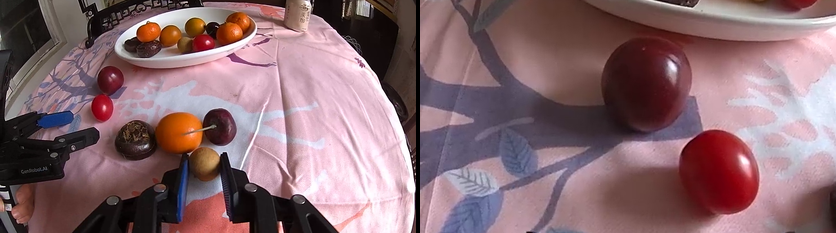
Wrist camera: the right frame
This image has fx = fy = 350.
Would the red tomato located at <719, 171> go between two walls 60 millimetres apart? Answer yes or no.

Yes.

I'm wondering whether the dark plum located at <646, 83> is less wide than 20 millimetres. Answer yes or no.

No.

